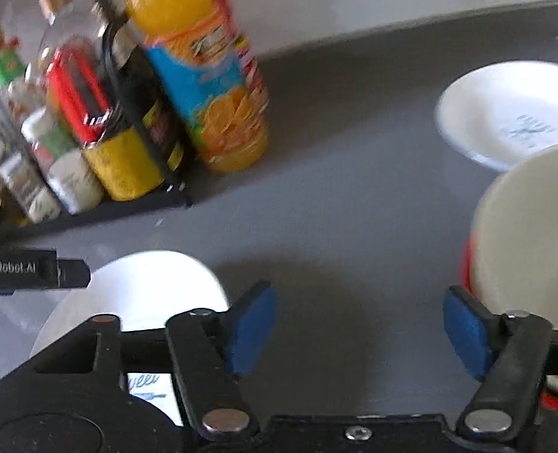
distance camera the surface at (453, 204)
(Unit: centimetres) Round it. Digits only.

34

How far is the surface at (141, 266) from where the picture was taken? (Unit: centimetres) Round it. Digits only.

37

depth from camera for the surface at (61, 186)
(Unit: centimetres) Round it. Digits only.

48

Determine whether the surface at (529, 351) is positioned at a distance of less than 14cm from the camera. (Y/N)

Y.

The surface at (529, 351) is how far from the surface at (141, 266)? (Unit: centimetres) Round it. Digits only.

34

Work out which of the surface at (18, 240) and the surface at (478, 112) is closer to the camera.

surface at (478, 112)

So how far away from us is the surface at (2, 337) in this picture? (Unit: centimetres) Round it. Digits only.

43

